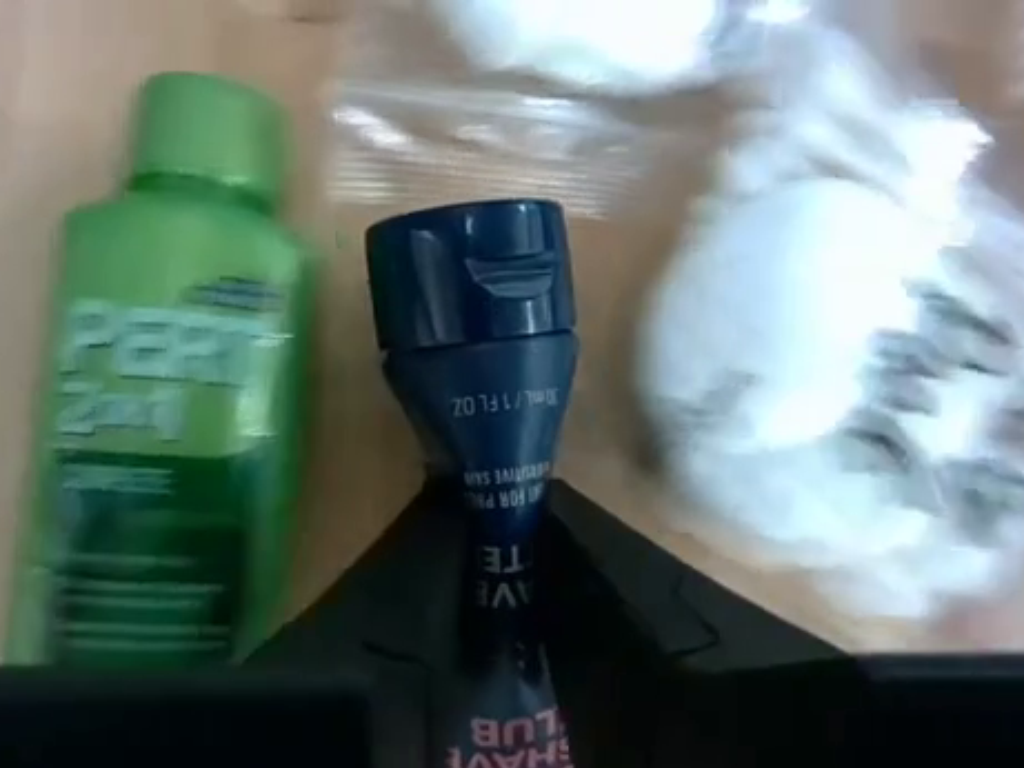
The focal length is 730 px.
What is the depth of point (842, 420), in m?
0.11
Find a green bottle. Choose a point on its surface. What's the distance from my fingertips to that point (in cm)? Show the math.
Where the fingertips would meet: at (511, 519), depth ≈ 10.9 cm
Green bottle: at (149, 587), depth ≈ 8.9 cm
Ahead = object depth − fingertip depth = 8.9 − 10.9 = -2.0 cm
Right of the fingertips ≈ -4.7 cm
Down from the fingertips ≈ 0.5 cm
Distance = √(ahead² + right² + down²) = √((-2.0)² + (-4.7)² + 0.5²) = 5.1 cm
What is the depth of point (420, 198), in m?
0.12
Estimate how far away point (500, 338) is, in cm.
8.9
